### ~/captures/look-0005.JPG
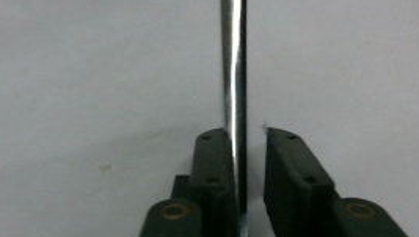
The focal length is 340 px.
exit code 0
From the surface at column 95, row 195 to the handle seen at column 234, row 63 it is 62 mm.
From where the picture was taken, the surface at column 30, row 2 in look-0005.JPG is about 114 mm away.
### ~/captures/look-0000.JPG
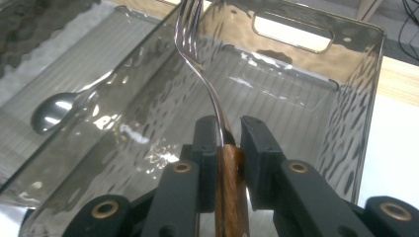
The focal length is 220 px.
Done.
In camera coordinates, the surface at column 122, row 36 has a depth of 295 mm.
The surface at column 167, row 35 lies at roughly 208 mm from the camera.
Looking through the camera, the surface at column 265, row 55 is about 272 mm away.
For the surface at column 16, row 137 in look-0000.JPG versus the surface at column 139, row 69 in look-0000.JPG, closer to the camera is the surface at column 139, row 69 in look-0000.JPG.
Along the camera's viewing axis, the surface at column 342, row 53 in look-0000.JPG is 221 mm out.
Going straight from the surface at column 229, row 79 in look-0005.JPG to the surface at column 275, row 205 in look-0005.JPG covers 47 mm.
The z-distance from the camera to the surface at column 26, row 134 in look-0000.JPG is 223 mm.
